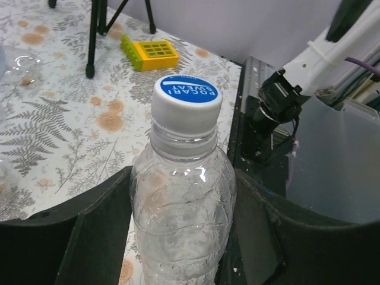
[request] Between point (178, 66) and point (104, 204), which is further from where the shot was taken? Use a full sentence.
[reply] Between point (104, 204) and point (178, 66), the object deeper in the scene is point (178, 66).
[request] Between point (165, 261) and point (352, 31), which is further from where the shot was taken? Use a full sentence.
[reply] Between point (352, 31) and point (165, 261), the object deeper in the scene is point (352, 31).
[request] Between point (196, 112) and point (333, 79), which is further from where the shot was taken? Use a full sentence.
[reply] Between point (333, 79) and point (196, 112), the object deeper in the scene is point (333, 79).
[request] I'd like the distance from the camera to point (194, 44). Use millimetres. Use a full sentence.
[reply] Point (194, 44) lies at roughly 726 mm from the camera.
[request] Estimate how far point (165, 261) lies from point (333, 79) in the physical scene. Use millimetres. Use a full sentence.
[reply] The straight-line distance between point (333, 79) and point (165, 261) is 797 mm.
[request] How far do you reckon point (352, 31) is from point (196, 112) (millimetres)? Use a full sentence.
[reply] The distance of point (352, 31) from point (196, 112) is about 378 mm.
